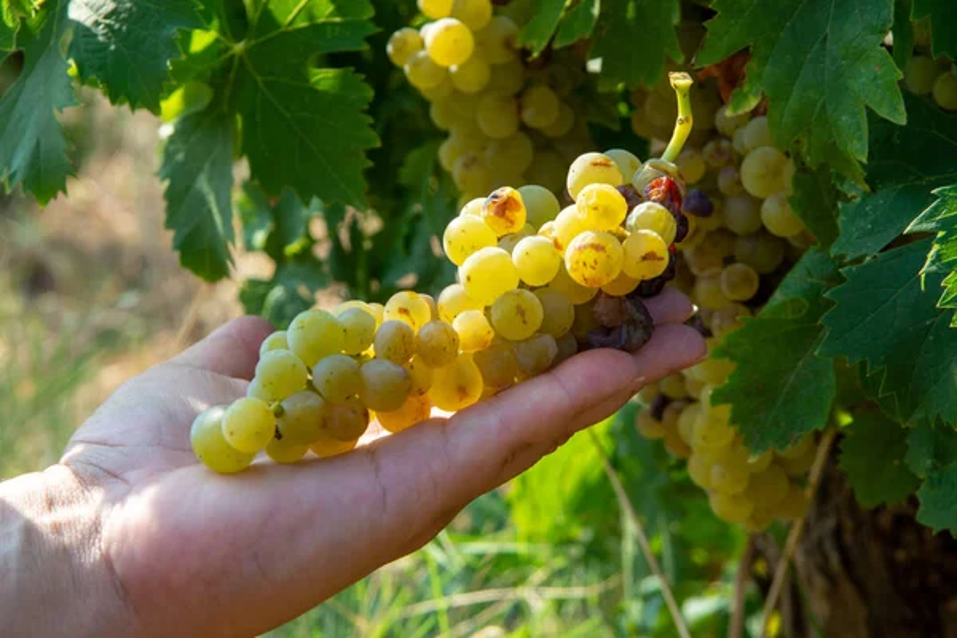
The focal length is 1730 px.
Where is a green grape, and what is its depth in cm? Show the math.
Pixel: (216, 444)
Edge pixels: (198, 415), (235, 472)
Apparent size = sqrt((235 - 198)**2 + (472 - 415)**2) = 68 px
Real size ~ 1.8 cm
Depth = focal length * real size / apparent size = 1730 * 1.8 / 68 = 45.8 cm
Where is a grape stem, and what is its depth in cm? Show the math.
Pixel: (683, 115)
Edge pixels: (672, 161), (685, 74)
Apparent size = sqrt((685 - 672)**2 + (161 - 74)**2) = 88 px
Real size ~ 2.4 cm
Depth = focal length * real size / apparent size = 1730 * 2.4 / 88 = 47.2 cm
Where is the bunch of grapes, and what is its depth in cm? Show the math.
Pixel: (474, 318)
Edge pixels: (206, 461), (680, 198)
Apparent size = sqrt((680 - 206)**2 + (461 - 198)**2) = 542 px
Real size ~ 14.7 cm
Depth = focal length * real size / apparent size = 1730 * 14.7 / 542 = 46.9 cm
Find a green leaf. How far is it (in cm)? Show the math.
Pixel: (782, 361)
Edge pixels: (758, 453), (812, 249)
Apparent size = sqrt((812 - 758)**2 + (453 - 249)**2) = 211 px
Real size ~ 6.2 cm
Depth = focal length * real size / apparent size = 1730 * 6.2 / 211 = 50.8 cm
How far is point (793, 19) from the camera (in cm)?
47.8
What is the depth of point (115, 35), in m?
0.525
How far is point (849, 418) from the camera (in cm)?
55.2
